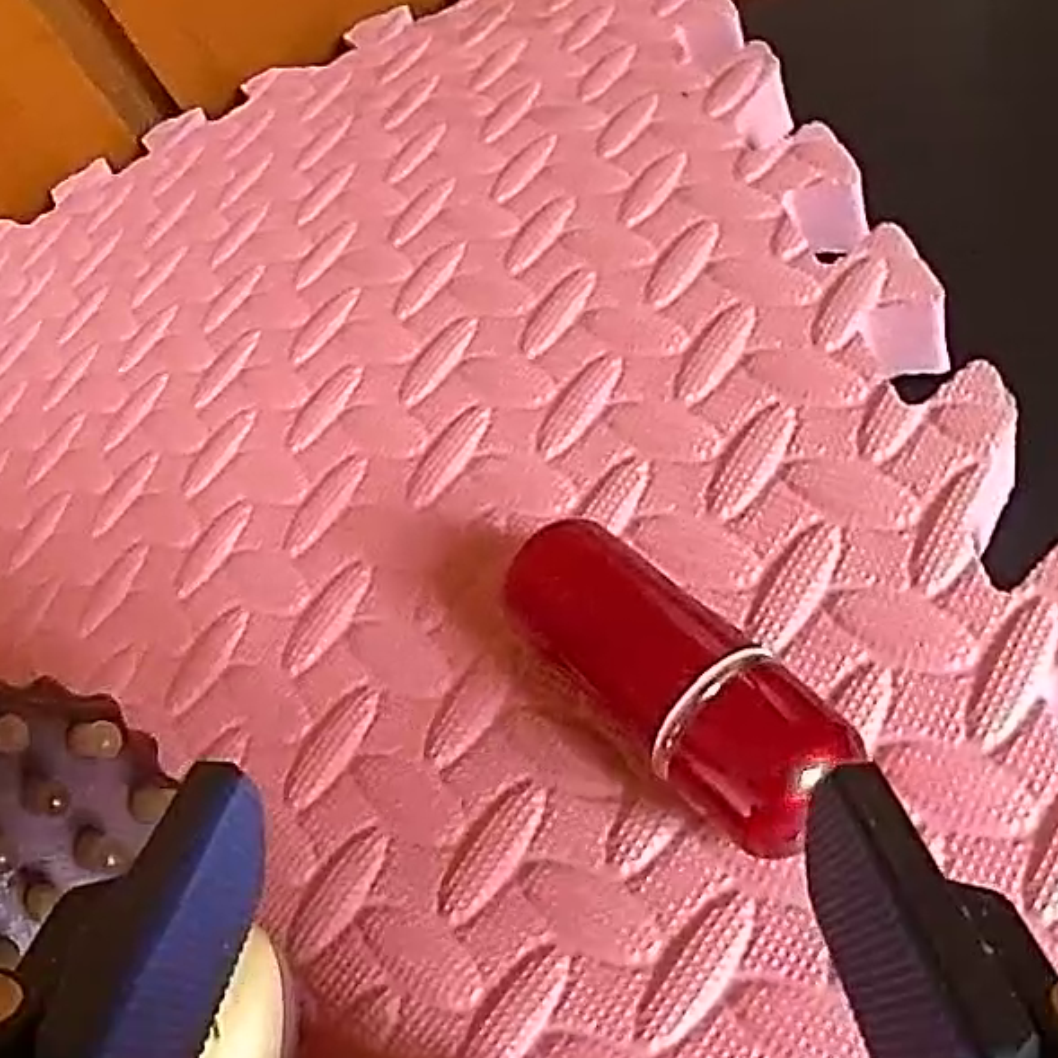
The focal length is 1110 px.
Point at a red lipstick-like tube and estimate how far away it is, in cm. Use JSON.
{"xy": [701, 703], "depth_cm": 16.2}
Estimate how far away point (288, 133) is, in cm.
36.3
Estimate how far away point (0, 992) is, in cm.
7.3
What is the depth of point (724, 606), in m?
0.199
